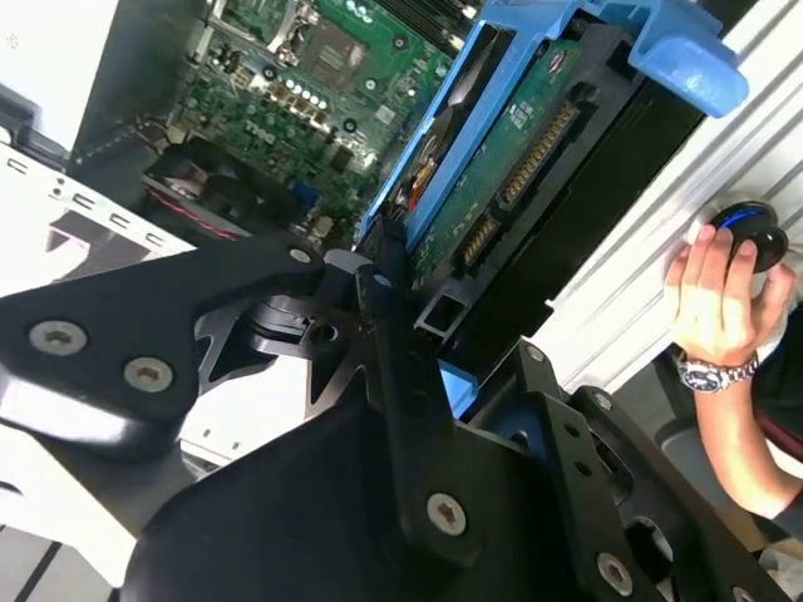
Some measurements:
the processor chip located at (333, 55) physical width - 4.1 centimetres
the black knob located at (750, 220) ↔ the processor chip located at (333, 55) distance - 37.9 centimetres
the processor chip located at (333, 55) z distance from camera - 38.5 centimetres
